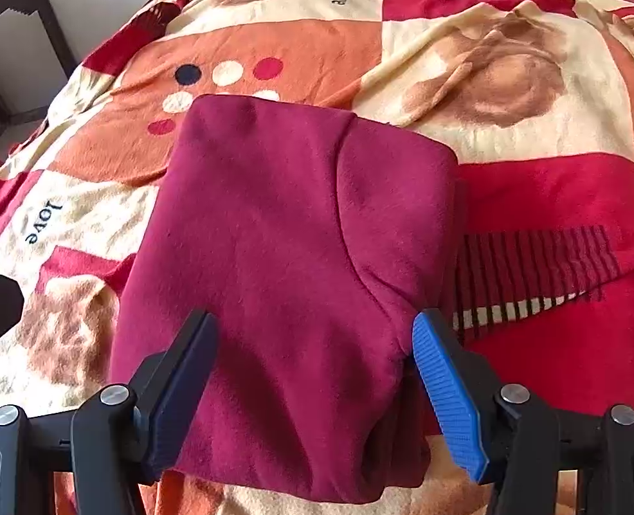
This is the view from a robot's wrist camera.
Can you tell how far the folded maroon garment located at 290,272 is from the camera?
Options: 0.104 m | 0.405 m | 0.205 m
0.205 m
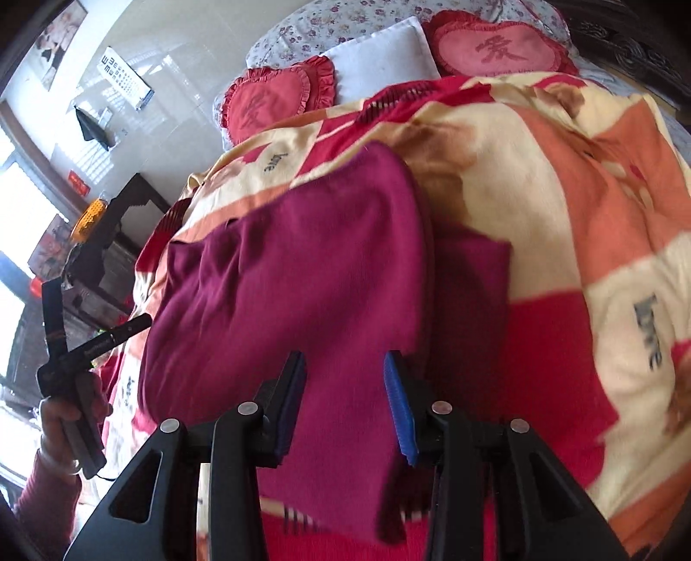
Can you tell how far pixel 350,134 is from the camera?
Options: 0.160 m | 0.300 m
0.300 m
